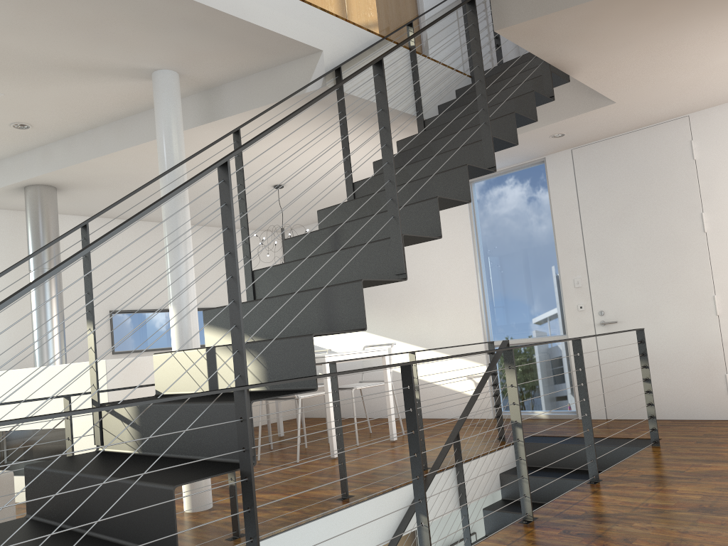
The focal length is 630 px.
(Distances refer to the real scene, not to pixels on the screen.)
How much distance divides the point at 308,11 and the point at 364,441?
127 inches

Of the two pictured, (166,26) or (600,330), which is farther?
(600,330)

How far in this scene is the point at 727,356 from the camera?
4403 mm

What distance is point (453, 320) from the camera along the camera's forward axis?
19.5ft

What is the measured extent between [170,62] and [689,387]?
13.4ft

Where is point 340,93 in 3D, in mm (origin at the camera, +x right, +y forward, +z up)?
(-128, 3481, 1083)

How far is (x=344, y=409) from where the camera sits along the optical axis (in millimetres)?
6878

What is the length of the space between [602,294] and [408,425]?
3380 millimetres

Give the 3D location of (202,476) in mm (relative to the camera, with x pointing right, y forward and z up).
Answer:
(-402, 1567, -465)

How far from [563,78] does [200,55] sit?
6.61ft

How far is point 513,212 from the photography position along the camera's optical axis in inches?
220

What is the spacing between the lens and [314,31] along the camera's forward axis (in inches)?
135

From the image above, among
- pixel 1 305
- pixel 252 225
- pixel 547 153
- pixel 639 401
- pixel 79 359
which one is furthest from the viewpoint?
pixel 252 225

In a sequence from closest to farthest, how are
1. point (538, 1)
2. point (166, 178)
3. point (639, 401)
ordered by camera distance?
1. point (538, 1)
2. point (166, 178)
3. point (639, 401)

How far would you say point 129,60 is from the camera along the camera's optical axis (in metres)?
3.36

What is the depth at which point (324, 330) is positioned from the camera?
2.19m

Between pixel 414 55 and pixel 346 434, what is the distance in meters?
3.24

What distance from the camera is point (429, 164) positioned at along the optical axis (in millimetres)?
3094

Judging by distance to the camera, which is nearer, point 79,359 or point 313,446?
point 313,446

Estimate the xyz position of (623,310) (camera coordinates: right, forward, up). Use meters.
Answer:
(2.01, 4.88, -0.16)

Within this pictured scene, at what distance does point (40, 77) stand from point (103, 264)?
266 centimetres

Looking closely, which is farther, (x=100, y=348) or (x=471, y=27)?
(x=100, y=348)

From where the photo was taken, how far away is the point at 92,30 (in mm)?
3019
